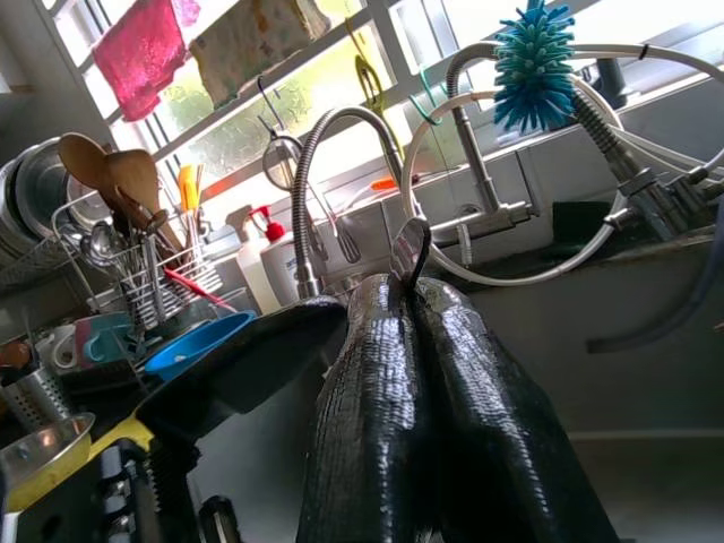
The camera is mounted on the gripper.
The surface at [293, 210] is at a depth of 47 centimetres.
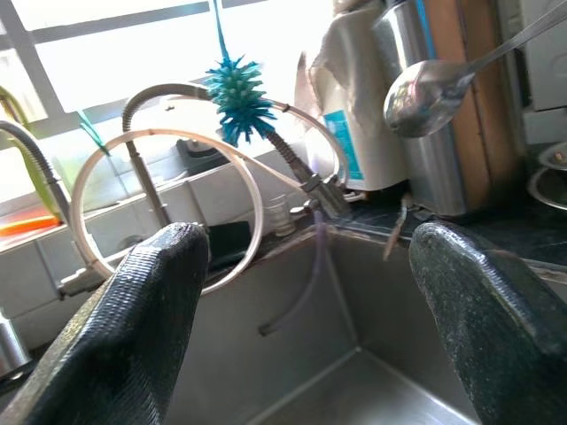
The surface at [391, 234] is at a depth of 41 centimetres.
